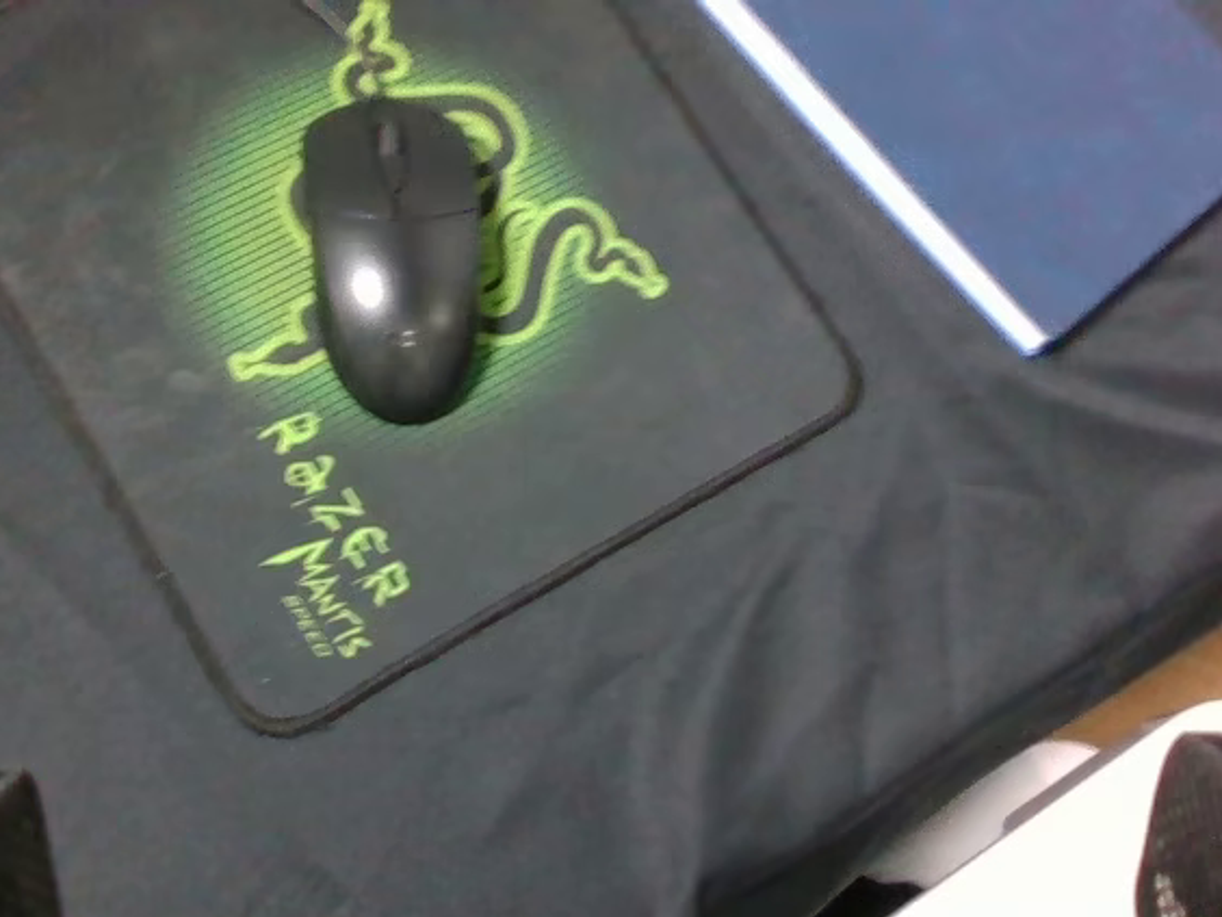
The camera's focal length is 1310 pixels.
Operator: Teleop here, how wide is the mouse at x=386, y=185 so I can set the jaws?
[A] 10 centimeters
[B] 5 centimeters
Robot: B
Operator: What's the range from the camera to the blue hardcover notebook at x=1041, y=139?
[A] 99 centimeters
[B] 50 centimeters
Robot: B
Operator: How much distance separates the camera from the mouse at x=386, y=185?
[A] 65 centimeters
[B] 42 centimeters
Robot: B
